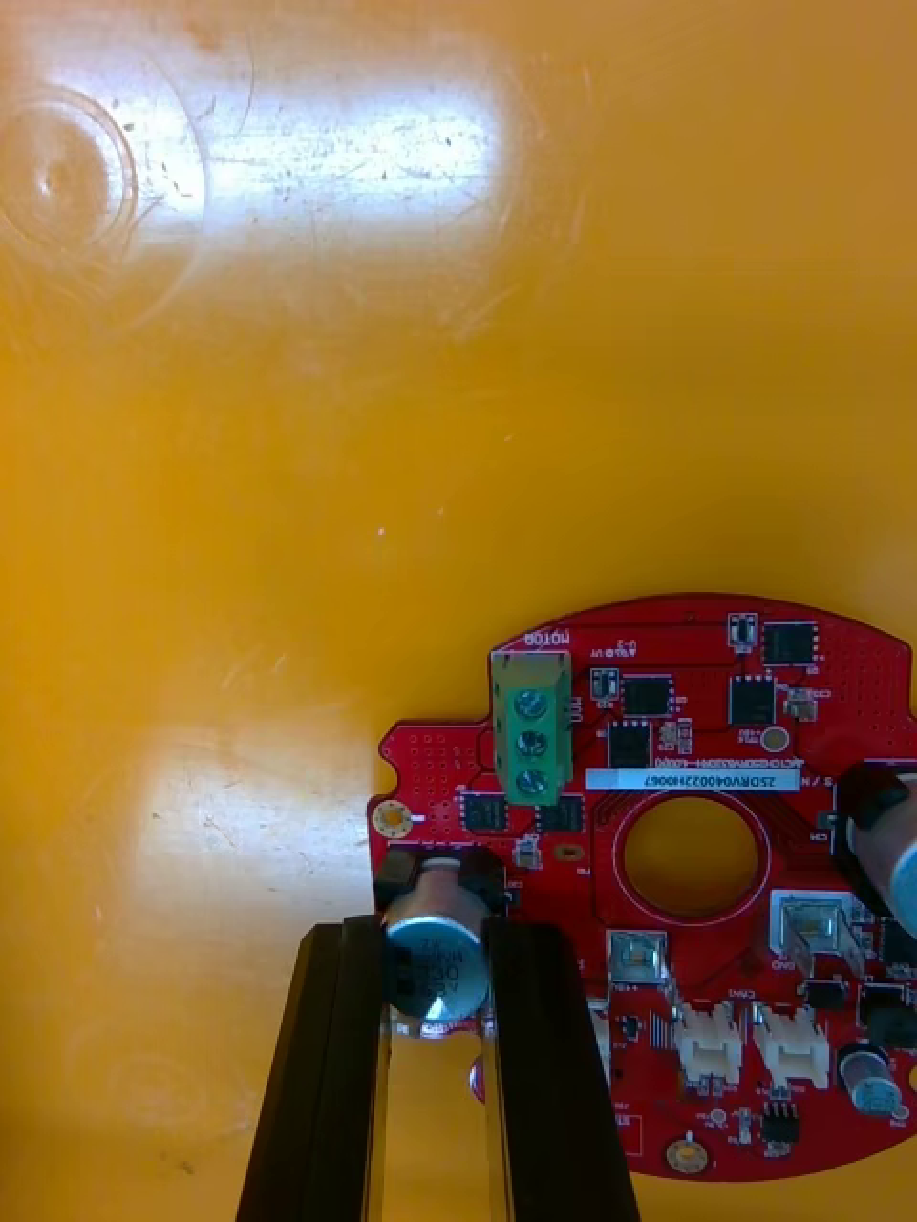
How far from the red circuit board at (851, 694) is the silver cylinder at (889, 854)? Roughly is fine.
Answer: 2 cm
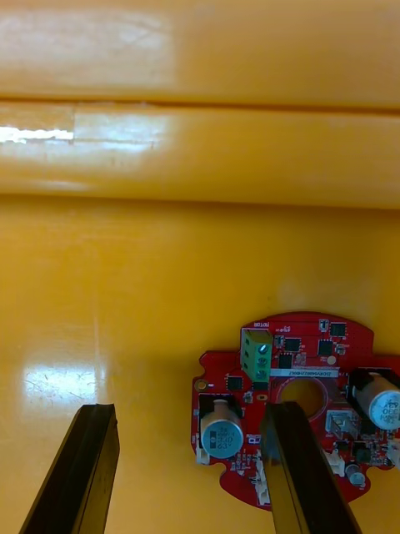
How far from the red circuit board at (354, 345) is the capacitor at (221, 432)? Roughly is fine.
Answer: 6 cm
